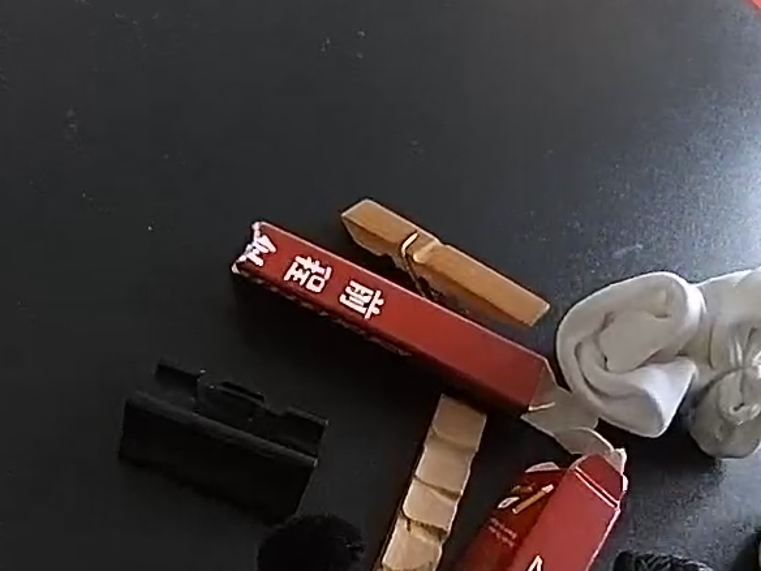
How much length does the black plastic clip at (211, 433) have?

3.9 cm.

camera to the wooden clip at (385, 232) distance pls

20.8 cm.

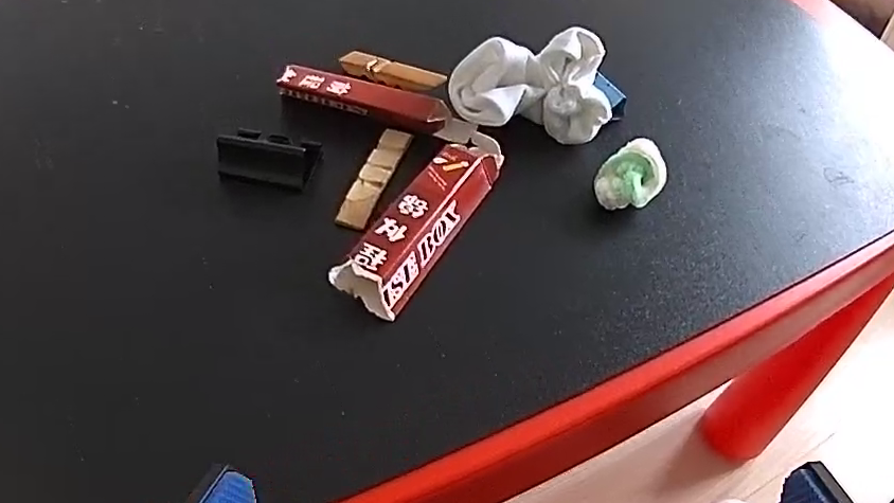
camera to the torn red box at (383, 270) distance pls

21.7 cm.

